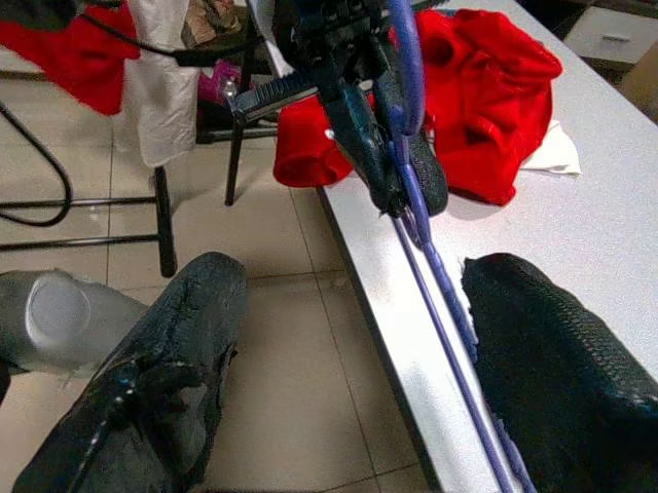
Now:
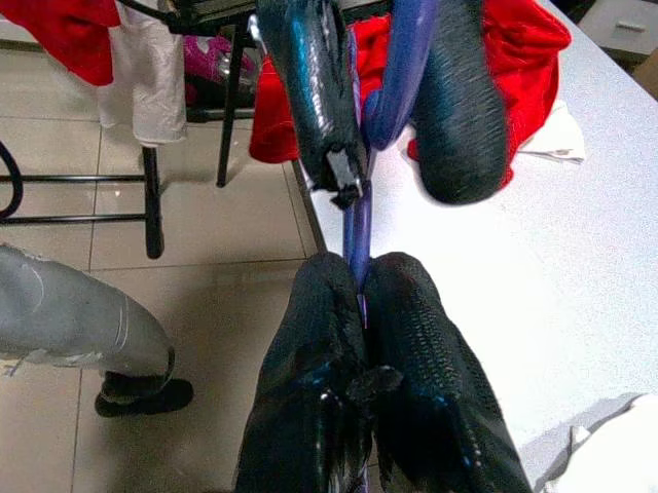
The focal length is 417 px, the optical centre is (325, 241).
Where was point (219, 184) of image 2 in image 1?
[227, 203]
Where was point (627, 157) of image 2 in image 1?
[619, 170]
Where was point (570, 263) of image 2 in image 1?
[572, 271]
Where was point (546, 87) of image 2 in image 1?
[541, 111]
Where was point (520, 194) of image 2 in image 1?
[524, 209]
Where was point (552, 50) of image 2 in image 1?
[546, 78]
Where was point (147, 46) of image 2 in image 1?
[162, 73]
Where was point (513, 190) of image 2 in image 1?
[517, 206]
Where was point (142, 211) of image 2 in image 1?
[155, 231]
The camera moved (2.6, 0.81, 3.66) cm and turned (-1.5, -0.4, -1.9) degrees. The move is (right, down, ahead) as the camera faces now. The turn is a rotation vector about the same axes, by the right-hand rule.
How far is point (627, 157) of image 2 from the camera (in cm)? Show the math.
Same point in image 1: (619, 170)
Lens distortion: small
Without the rotation = (619, 170) rotated by (1.5, 0.4, 1.9) degrees = (627, 168)
Parallax in y = 168 − 157 = 11 px
Pixels from centre = 168 − 241 = -73 px
Depth = (focal length × move down − pixels from centre × move ahead) / parallax = (417 × 0.81 − (-73) × 3.66) / 11 = (337.77 − (-267.18)) / 11 = 604.95 / 11 = 55.0 cm
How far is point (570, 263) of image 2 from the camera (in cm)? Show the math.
Same point in image 1: (572, 271)
Lens distortion: small
Without the rotation = (572, 271) rotated by (1.5, 0.4, 1.9) degrees = (575, 268)
Parallax in x = 575 − 570 = 5 px, too small to triangulate
Depth by eye ≈ 39.2 cm
